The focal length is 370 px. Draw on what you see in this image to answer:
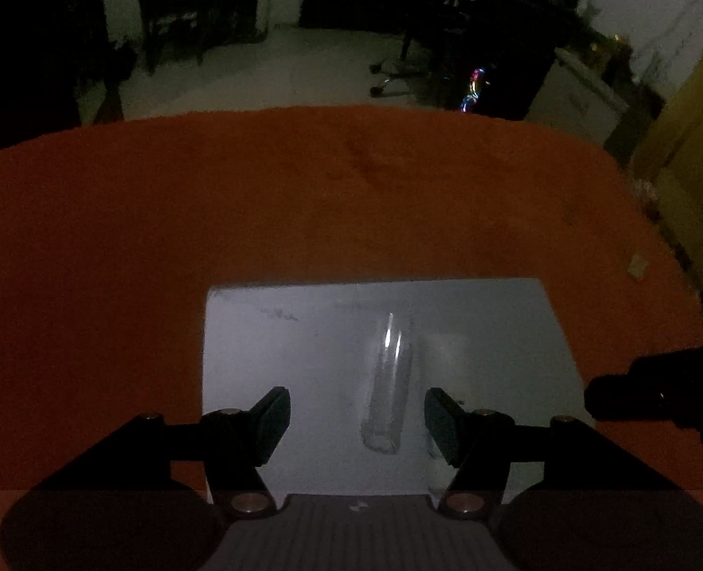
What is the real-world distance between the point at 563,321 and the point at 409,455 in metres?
0.283

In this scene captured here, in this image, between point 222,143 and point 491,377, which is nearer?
point 491,377

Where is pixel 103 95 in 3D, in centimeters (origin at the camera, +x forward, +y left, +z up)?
(162.0, 154.8, 119.0)

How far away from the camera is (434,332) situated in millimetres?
356

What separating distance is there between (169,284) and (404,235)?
30.9cm

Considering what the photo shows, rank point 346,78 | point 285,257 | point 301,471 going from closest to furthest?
1. point 301,471
2. point 285,257
3. point 346,78

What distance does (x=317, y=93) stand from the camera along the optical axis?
5.288 ft

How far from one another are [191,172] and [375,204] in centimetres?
29.3

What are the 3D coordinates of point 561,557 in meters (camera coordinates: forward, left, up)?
(0.035, -0.031, -0.040)

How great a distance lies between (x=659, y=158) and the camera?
0.626 m

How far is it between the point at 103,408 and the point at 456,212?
0.522 metres

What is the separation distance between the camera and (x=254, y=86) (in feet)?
5.392

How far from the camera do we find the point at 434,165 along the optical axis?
1.840ft

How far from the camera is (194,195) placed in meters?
0.491

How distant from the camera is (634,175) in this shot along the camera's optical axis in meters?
0.637

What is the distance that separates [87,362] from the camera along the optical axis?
329mm

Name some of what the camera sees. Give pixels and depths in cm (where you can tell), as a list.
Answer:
- white sheet (274, 356): 33.4 cm
- clear tube (389, 386)

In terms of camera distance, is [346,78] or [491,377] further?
[346,78]
